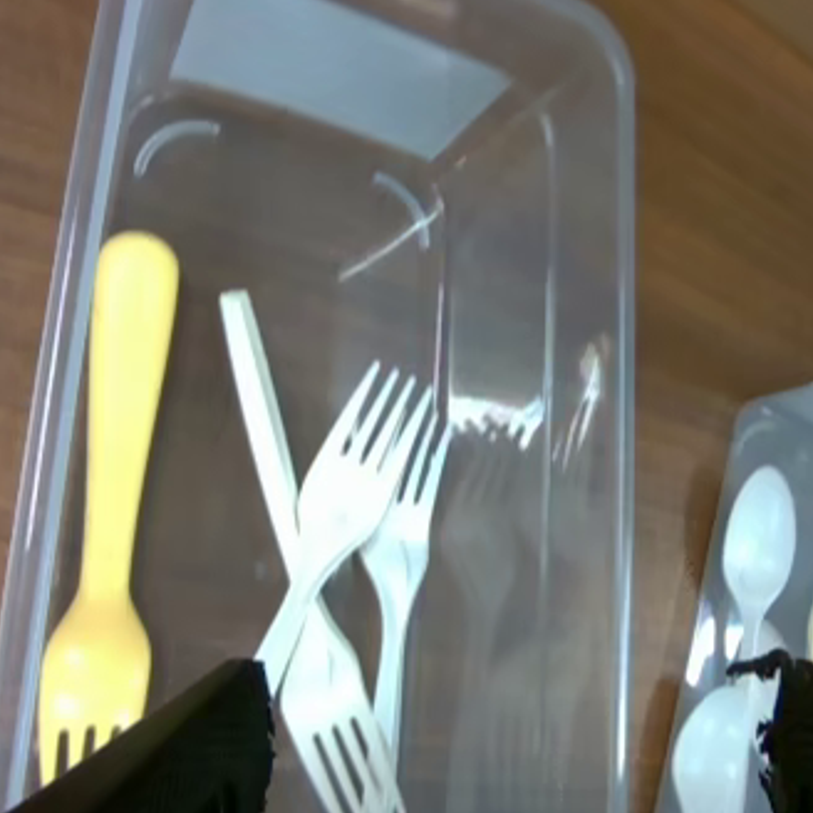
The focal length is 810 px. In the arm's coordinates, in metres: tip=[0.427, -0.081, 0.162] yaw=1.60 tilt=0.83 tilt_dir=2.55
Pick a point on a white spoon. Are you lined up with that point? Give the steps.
White spoon: at (715, 734)
Spot straight below the gripper: (209, 619)
Gap right in the picture: about 0.197 m
Gap up in the picture: about -0.051 m
Picture right, in the arm's axes = (cos(yaw), sin(yaw)) = (cos(1.60), sin(1.60)) = (-0.029, 1.000)
Picture up, in the arm's axes = (-sin(yaw), cos(yaw)) = (-1.000, -0.029)
Move = gap right * picture right + gap up * picture up = 0.197 * (-0.029, 1.000) + (-0.051) * (-1.000, -0.029) = (0.045, 0.198) m
Goal = tip + move = (0.427, -0.081) + (0.045, 0.198) = (0.472, 0.117) m
Length of the move = sqrt(0.045^2 + 0.198^2) = 0.203 m
Lined up (within 0.02 m)? 0.203 >= 0.02, so no
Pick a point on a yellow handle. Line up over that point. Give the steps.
Yellow handle: at (137, 266)
Spot straight below the gripper: (209, 619)
Gap right in the picture: about -0.031 m
Gap up in the picture: about 0.100 m
Picture right, in the arm's axes = (cos(yaw), sin(yaw)) = (cos(1.60), sin(1.60)) = (-0.029, 1.000)
Picture up, in the arm's axes = (-sin(yaw), cos(yaw)) = (-1.000, -0.029)
Move = gap right * picture right + gap up * picture up = -0.031 * (-0.029, 1.000) + 0.100 * (-1.000, -0.029) = (-0.099, -0.034) m
Goal = tip + move = (0.427, -0.081) + (-0.099, -0.034) = (0.328, -0.115) m
Length of the move = sqrt((-0.099)^2 + (-0.034)^2) = 0.105 m
Lined up to begin with (within 0.02 m)? 0.105 >= 0.02, so no
